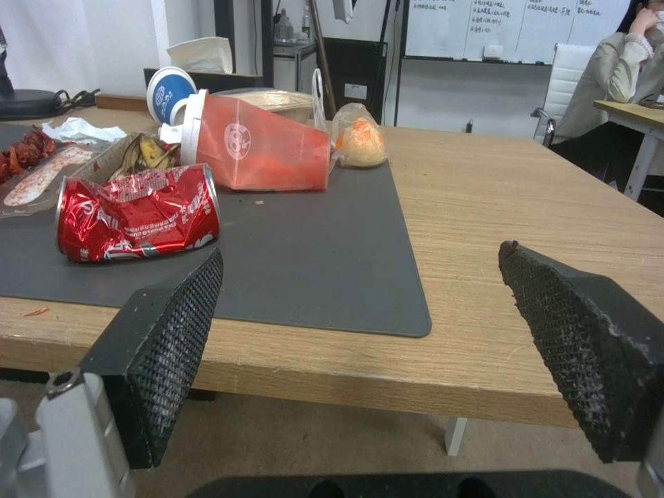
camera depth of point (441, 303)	268 millimeters
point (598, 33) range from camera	2346 millimeters
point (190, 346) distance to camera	96 millimeters
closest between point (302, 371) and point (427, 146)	Point (302, 371)
